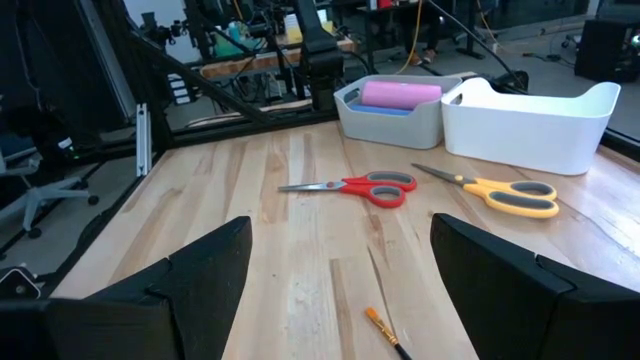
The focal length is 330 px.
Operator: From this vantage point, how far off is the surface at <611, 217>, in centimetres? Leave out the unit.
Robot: 33.3
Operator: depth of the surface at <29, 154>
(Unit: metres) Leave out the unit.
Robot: 2.241
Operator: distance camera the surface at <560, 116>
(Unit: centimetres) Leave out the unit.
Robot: 37.1
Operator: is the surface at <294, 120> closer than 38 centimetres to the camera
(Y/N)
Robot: N.
